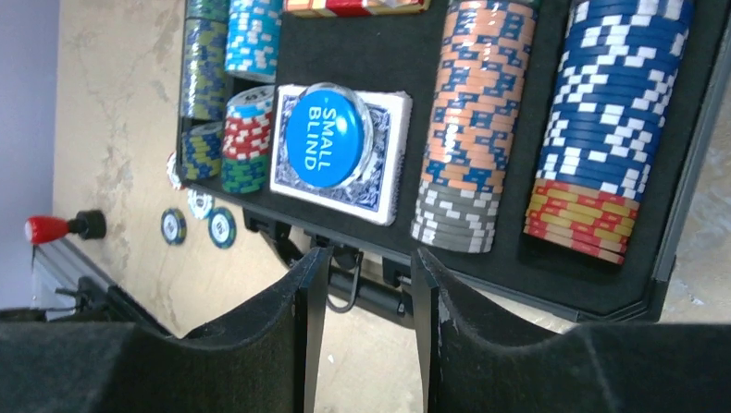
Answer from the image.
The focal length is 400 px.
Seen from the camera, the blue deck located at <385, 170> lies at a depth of two hundred five millimetres.
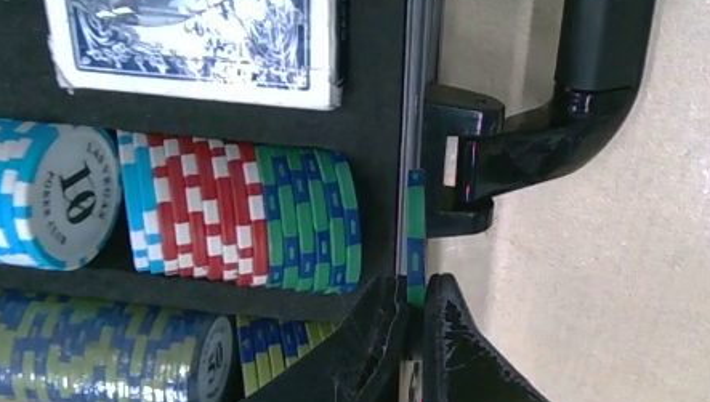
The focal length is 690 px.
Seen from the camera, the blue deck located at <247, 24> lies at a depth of one hundred fifty-two millimetres.
